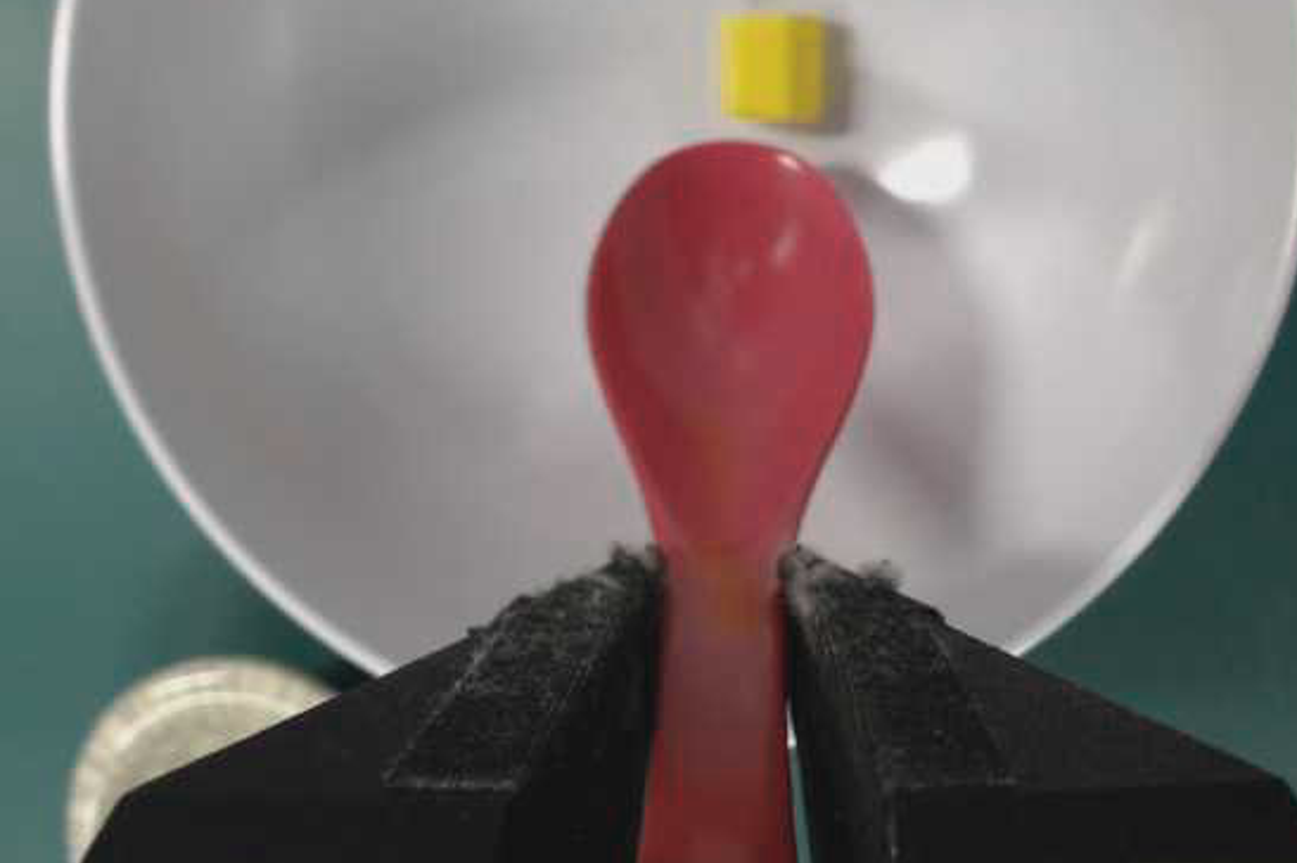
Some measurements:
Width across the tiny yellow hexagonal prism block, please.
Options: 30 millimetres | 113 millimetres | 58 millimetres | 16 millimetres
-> 16 millimetres
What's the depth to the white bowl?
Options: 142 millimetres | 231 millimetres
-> 231 millimetres
